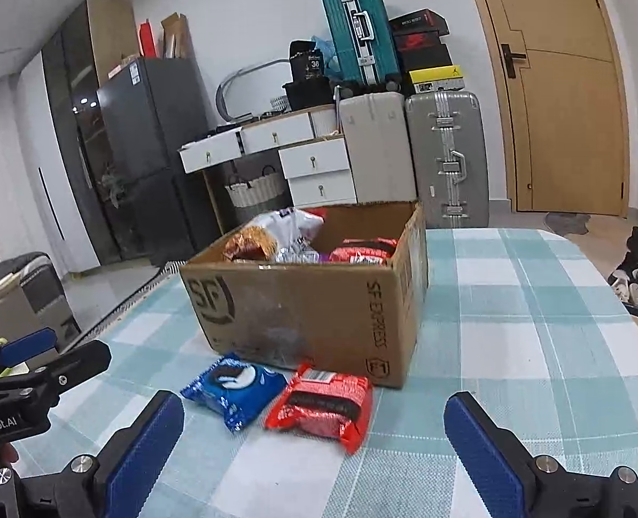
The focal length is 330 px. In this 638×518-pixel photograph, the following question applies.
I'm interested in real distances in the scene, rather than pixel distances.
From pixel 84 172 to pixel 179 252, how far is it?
4.061 feet

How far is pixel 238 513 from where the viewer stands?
6.09 inches

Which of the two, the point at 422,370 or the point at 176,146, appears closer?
the point at 422,370

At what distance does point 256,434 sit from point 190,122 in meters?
2.261

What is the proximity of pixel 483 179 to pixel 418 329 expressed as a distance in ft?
4.473

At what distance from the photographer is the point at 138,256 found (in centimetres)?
241.6

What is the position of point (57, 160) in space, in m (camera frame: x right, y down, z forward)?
(-2.364, -1.018, 2.207)

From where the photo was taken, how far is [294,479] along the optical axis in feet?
0.577

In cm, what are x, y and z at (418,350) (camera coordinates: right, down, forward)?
(8.7, 7.8, 27.0)

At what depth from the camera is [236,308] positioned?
0.889 ft

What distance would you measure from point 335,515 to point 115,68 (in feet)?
8.592

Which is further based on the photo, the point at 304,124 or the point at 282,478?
the point at 304,124

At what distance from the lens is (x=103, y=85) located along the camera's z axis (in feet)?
5.587

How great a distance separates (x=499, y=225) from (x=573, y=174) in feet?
2.349

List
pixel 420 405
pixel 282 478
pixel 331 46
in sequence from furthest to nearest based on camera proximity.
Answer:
pixel 331 46, pixel 420 405, pixel 282 478

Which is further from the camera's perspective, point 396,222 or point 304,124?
point 304,124

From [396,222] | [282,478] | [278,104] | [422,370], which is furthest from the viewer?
[278,104]

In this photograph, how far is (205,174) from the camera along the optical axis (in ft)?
6.310

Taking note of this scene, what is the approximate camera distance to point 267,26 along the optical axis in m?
1.756

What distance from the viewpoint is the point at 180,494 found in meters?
0.171

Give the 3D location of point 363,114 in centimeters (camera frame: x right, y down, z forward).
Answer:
(20.7, -69.4, 144.3)

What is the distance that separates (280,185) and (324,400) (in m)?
1.769

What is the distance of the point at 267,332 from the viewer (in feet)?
0.875
